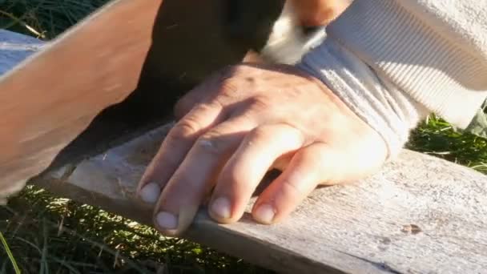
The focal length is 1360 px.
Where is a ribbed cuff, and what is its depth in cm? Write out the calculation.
Position in the image: (365, 94)
Endpoints: (314, 49), (408, 130)
Apparent size = √((408 - 314)² + (130 - 49)²) = 124 px
True size ≈ 7.8 cm
Distance from the camera = focal length · true size / apparent size = 1360 · 7.8 / 124 = 85.5 cm
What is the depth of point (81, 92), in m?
0.801
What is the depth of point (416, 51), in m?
0.836
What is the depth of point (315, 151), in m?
0.792
